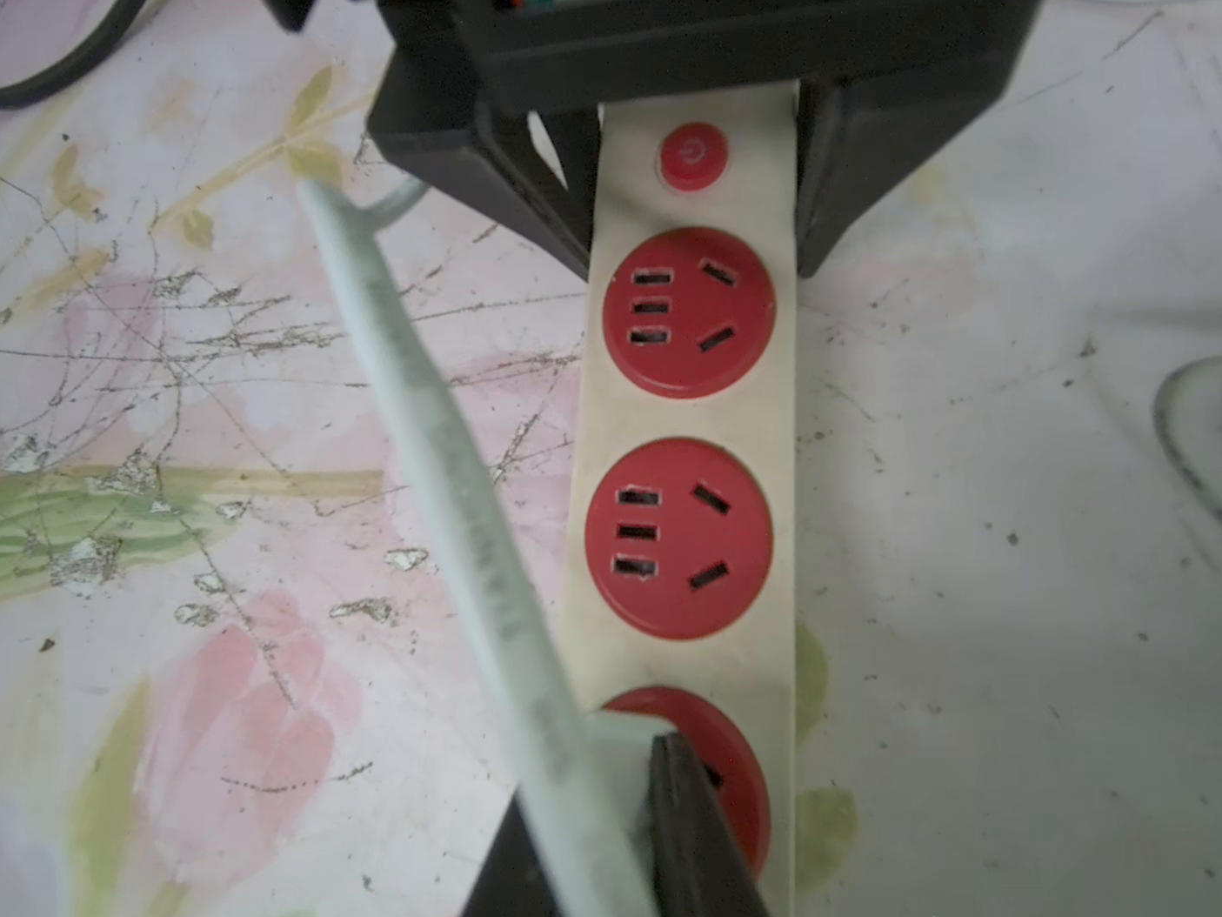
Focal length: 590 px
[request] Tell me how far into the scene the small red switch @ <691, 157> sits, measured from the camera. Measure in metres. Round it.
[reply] 0.13 m
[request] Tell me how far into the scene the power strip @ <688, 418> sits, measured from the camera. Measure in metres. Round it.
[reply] 0.12 m
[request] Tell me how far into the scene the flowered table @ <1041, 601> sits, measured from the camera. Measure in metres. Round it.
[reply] 0.13 m
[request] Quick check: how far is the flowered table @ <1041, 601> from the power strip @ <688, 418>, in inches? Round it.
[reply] 3 in
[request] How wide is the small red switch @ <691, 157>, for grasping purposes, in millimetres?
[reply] 16 mm
